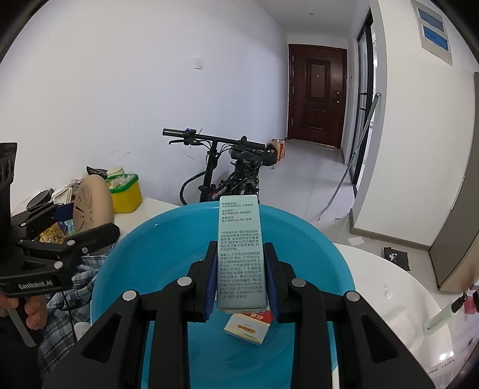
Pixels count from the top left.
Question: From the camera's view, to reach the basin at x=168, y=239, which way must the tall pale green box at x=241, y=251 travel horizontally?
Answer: Left

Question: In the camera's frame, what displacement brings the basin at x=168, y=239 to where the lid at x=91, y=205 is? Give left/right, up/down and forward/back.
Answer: 0.006 m left, then 0.067 m up, then 0.185 m back

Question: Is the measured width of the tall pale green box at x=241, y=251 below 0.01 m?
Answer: No

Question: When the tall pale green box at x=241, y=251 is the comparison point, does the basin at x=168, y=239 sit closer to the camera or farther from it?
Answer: Farther

